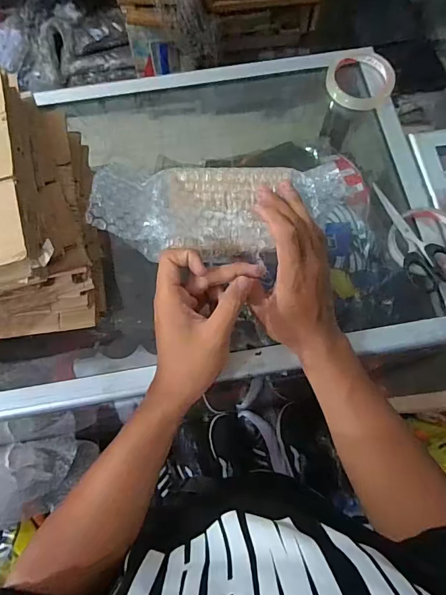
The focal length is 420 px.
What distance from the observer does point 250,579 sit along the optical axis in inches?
12.36

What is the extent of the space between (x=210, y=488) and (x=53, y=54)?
1.76 meters

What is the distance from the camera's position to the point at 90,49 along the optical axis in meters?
1.65

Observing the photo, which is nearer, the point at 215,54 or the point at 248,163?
the point at 248,163

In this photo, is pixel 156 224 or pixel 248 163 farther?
pixel 248 163

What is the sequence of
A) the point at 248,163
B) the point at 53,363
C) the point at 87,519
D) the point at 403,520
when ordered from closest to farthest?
the point at 87,519
the point at 403,520
the point at 53,363
the point at 248,163

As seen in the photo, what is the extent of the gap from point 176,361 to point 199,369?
2.2 centimetres

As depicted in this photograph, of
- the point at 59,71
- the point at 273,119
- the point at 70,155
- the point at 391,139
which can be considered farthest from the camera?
the point at 273,119

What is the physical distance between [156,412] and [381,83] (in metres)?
0.54

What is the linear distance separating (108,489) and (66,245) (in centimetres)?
23.3

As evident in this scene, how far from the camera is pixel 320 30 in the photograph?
1.61 m

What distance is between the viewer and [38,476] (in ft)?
3.02

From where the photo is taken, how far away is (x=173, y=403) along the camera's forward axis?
14.86 inches

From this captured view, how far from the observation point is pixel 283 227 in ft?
1.26

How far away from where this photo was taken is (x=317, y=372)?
432mm

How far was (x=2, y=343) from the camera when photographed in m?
0.59

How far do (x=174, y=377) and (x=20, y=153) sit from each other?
0.840ft

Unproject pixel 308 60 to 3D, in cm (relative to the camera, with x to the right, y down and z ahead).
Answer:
(12.0, -33.3, 58.6)

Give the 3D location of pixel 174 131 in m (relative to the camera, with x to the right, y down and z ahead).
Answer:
(-0.255, -0.881, 2.204)

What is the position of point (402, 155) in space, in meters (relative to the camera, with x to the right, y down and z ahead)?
(0.239, -0.189, 0.554)

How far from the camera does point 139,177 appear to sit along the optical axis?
0.44 metres

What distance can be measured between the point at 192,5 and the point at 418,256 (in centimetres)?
123.2

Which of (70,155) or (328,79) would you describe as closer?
(70,155)
